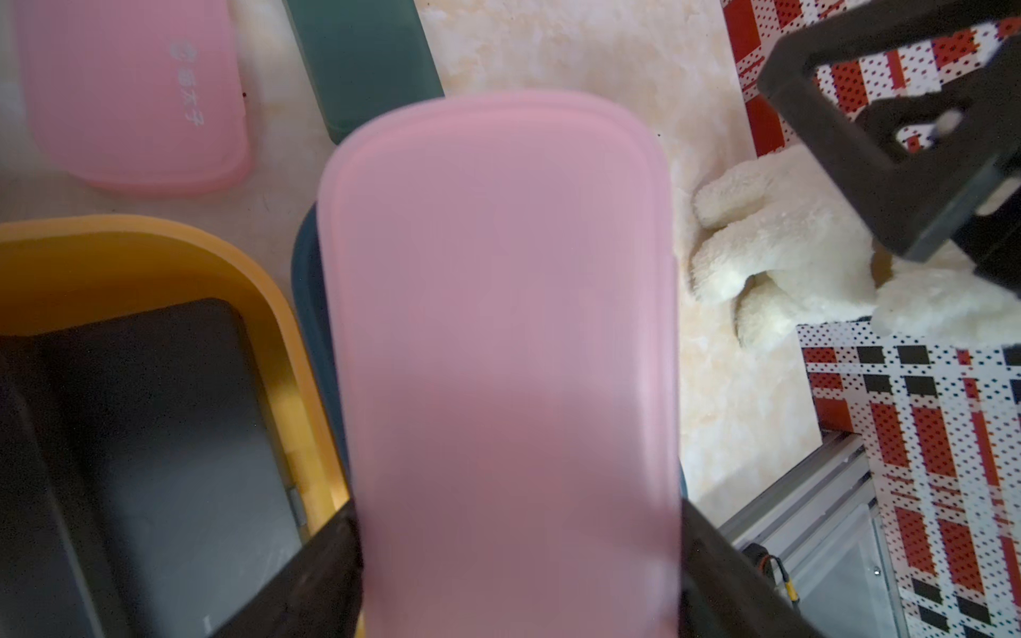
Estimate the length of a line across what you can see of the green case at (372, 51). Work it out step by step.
True span ~ 6.9 cm
Edges: (308, 72), (424, 35)
Span in the image = sqrt((424 - 308)**2 + (72 - 35)**2) = 122 px
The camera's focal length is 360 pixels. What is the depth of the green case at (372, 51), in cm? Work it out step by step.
Distance = focal length * true span / span in the image = 360 * 6.9 / 122 = 20.4 cm
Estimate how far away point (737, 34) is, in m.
0.432
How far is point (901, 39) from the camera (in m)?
0.103
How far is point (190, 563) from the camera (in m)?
0.144
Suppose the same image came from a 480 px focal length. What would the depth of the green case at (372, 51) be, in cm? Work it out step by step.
Distance = focal length * true span / span in the image = 480 * 6.9 / 122 = 27.1 cm
